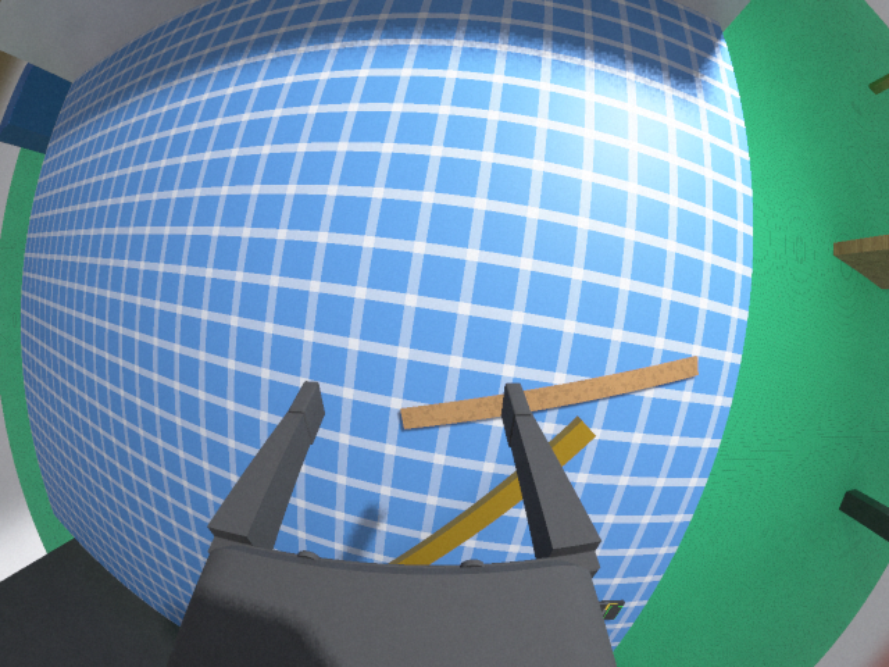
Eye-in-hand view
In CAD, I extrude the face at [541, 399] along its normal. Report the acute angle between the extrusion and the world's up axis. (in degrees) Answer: 0
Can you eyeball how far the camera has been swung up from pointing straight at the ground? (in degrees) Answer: 7
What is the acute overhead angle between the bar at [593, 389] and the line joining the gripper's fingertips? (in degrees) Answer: 10
